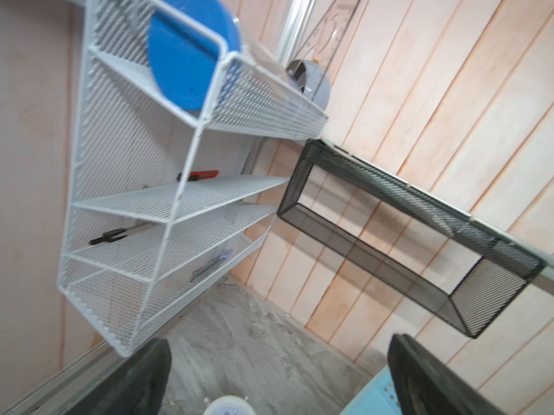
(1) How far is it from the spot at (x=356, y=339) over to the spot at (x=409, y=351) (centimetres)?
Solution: Close to 53.1 cm.
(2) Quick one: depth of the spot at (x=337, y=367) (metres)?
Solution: Maybe 0.498 m.
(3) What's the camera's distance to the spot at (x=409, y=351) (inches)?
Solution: About 3.4 in from the camera.
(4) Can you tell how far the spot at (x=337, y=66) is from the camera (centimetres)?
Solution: Roughly 46.3 cm from the viewpoint.
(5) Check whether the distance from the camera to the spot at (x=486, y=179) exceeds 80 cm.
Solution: No
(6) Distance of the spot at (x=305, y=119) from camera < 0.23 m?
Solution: No
